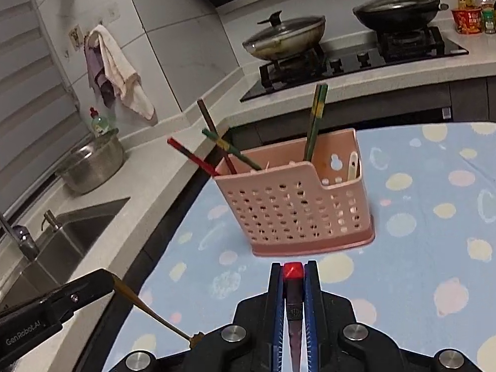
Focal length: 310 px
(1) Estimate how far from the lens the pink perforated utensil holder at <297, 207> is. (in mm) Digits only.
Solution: 388
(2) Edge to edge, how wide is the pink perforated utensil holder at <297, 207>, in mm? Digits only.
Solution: 180
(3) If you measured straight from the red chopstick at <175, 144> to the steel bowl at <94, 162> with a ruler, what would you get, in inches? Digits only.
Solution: 26.2
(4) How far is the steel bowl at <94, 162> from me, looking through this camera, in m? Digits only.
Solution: 0.810
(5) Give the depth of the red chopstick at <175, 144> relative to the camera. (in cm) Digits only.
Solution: 34.8
